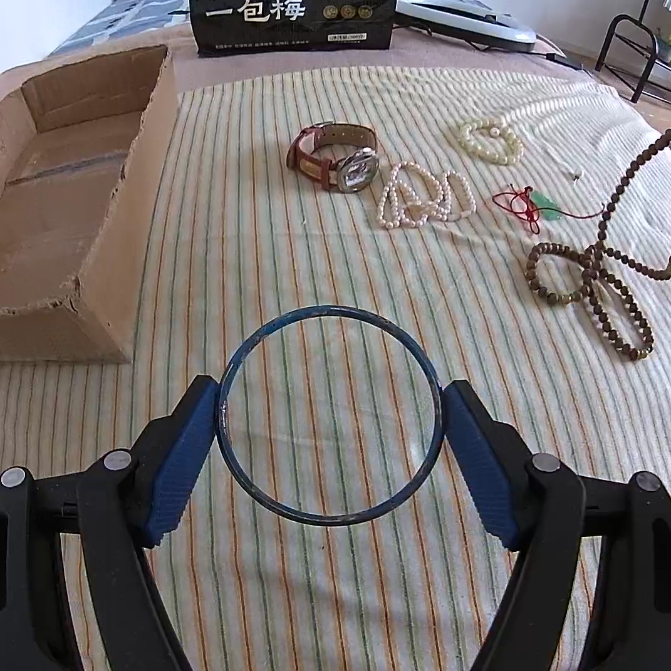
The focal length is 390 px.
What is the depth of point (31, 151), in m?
0.262
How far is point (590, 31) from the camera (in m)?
1.418
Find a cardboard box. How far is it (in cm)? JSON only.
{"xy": [21, 258], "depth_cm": 19.7}
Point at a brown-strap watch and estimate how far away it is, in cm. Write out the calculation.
Pixel: (352, 173)
Endpoints: (288, 150), (378, 162)
Size in the image = √((378 − 288)² + (162 − 150)²) = 91 px
Real size ≈ 6.0 cm
Distance = focal length × real size / size in the image = 390 × 6.0 / 91 = 25.7 cm
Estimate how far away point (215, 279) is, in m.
0.201
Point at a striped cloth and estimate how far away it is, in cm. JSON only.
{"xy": [279, 611], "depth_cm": 11.2}
